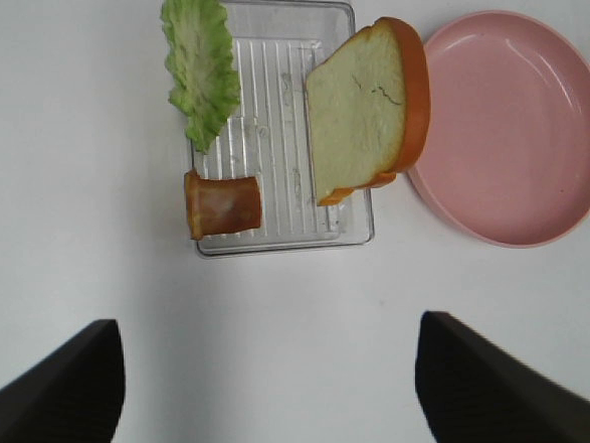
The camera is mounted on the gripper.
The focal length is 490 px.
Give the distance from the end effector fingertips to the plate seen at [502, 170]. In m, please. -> The straight-line distance between the gripper tips and the plate seen at [502, 170] is 0.402 meters.
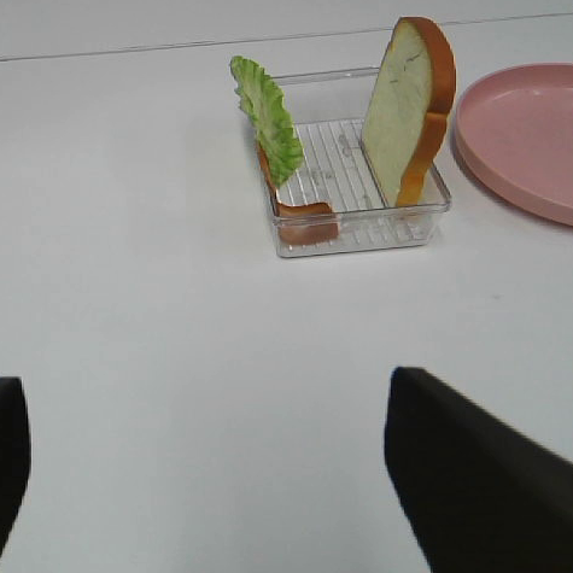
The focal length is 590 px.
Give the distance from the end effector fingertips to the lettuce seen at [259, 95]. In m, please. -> The straight-line distance between the gripper tips and the lettuce seen at [259, 95] is 0.403 meters.
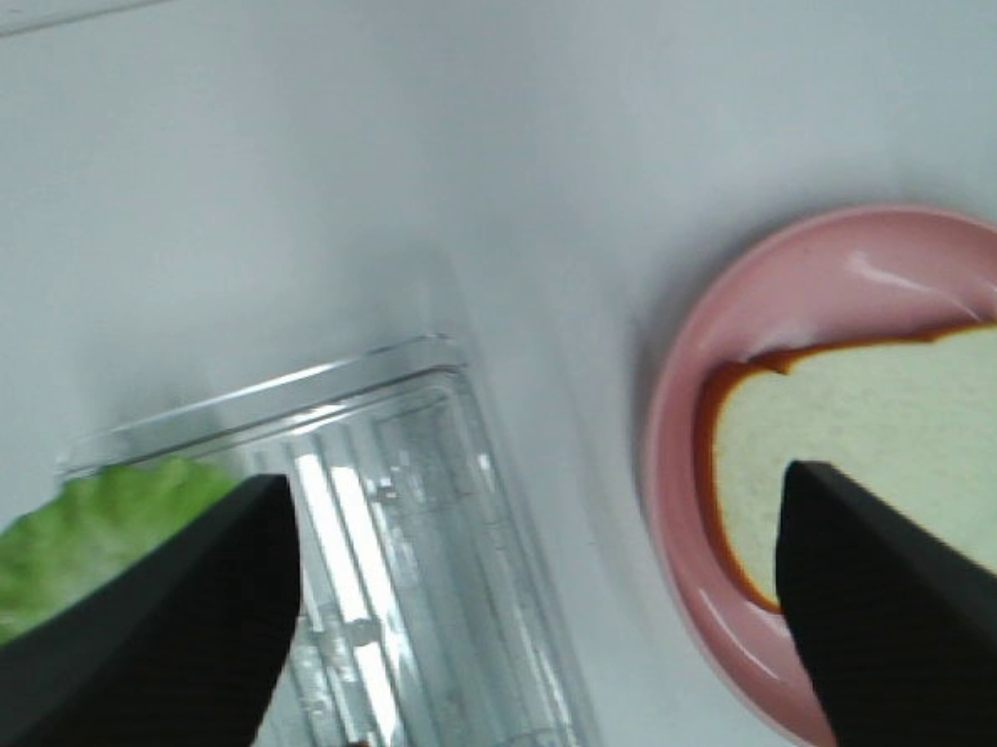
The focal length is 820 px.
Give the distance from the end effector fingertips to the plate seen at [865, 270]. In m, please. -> The straight-line distance between the gripper tips and the plate seen at [865, 270] is 0.260 meters.
